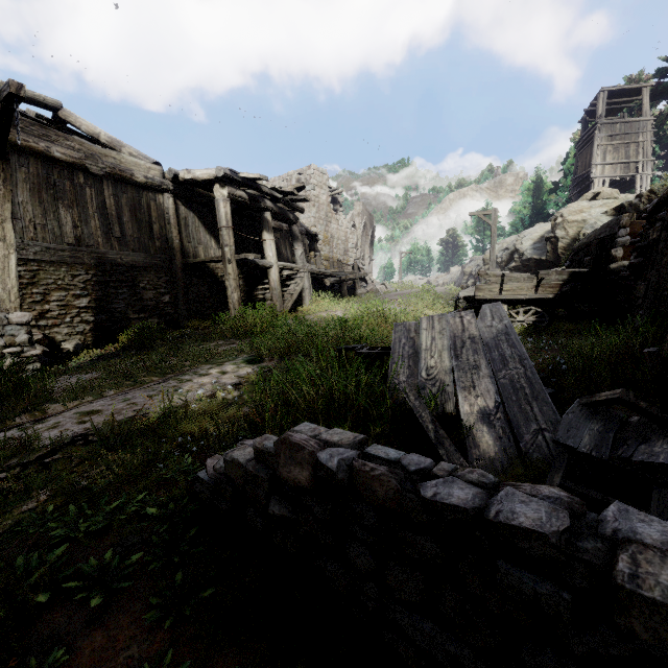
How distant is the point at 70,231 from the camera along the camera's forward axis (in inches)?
324

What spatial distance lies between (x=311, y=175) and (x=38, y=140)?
2101 centimetres

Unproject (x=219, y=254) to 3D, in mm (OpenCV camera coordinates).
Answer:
(-4462, -3117, 13039)

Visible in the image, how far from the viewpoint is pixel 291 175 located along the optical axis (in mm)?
27875

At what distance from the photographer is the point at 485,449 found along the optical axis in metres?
2.68

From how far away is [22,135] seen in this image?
7539mm

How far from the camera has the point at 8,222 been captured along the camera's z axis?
233 inches

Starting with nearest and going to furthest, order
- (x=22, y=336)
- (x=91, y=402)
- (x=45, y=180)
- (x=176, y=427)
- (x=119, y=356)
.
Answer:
(x=176, y=427)
(x=91, y=402)
(x=22, y=336)
(x=119, y=356)
(x=45, y=180)

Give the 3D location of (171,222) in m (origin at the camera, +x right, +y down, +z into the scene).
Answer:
(-5.36, -3.67, 11.04)

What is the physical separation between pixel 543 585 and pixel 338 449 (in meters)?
0.80

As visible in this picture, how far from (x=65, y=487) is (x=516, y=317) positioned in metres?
9.00

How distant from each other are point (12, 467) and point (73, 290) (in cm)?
697

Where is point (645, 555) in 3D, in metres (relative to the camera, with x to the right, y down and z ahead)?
(0.73, 0.52, 0.78)

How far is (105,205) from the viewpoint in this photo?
30.1 ft

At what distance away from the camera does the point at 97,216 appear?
29.3 ft

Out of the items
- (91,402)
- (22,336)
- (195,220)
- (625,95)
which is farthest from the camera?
(625,95)

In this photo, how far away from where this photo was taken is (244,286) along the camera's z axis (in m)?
14.2

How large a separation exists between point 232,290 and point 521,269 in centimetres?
1996

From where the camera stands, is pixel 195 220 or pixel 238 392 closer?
pixel 238 392

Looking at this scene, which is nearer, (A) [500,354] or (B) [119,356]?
(A) [500,354]

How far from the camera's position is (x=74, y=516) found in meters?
2.25

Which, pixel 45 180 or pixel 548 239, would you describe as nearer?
pixel 45 180

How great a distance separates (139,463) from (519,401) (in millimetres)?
3345
